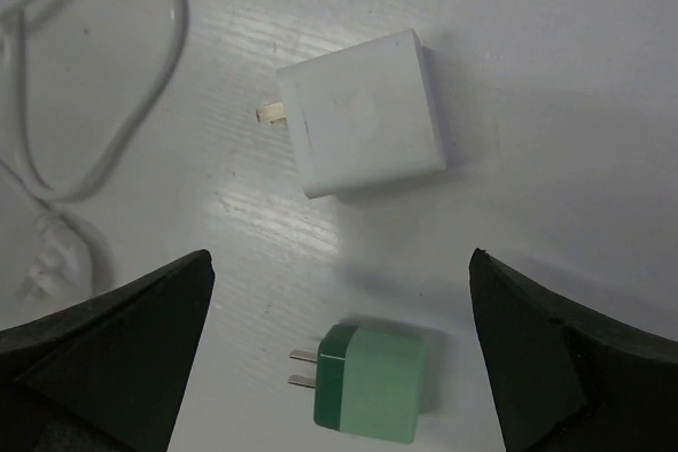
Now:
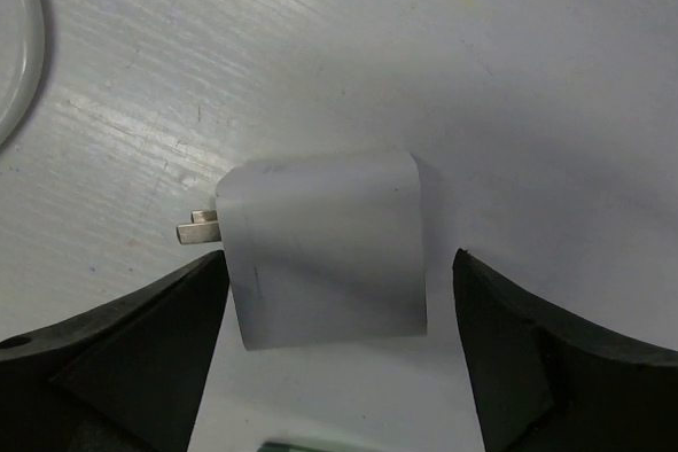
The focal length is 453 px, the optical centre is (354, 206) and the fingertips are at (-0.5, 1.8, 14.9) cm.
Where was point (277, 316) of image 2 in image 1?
[323, 160]
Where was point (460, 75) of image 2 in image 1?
out of view
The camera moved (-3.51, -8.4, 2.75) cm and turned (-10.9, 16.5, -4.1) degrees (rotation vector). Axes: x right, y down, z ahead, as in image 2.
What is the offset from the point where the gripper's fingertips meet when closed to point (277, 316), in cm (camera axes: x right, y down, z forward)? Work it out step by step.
In image 1: (323, 160)
Lens distortion: small
With the camera's turn undone = (323, 160) rotated by (10.9, -16.5, 4.1) degrees = (188, 56)
Disparity in y = 56 - 316 = -260 px
Pixels from centre = 56 - 206 = -150 px
Depth = (focal length · move down - pixels from centre · move ahead) / disparity = (453 · (-8.4) - (-150) · 2.75) / (-260) = (-3805.2 - (-412.5)) / (-260) = -3392.7 / (-260) = 13.0 cm
Right of the camera = (x - centre x) · depth / focal length = (277 - 354) · 13.0 / 453 = -2.2 cm
Down from the camera = (y - centre y) · depth / focal length = (316 - 206) · 13.0 / 453 = 3.2 cm
Offset = (right, down, depth) - fingertips = (-2.2, 3.2, 13.0) - (-0.5, 1.8, 14.9) = (-1.7, 1.4, -1.9) cm
Between the fingers? yes
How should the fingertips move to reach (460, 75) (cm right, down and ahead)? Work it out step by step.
In image 1: out of view, so can't triangulate
Depth by eye ≈ 14.0 cm
Right of the camera = (x - centre x) · depth / focal length = (460 - 354) · 14.0 / 453 = 3.3 cm
Down from the camera = (y - centre y) · depth / focal length = (75 - 206) · 14.0 / 453 = -4.0 cm
Offset = (right, down, depth) - fingertips = (3.3, -4.0, 14.0) - (-0.5, 1.8, 14.9) = (3.8, -5.8, -0.9) cm
Between the fingers? no
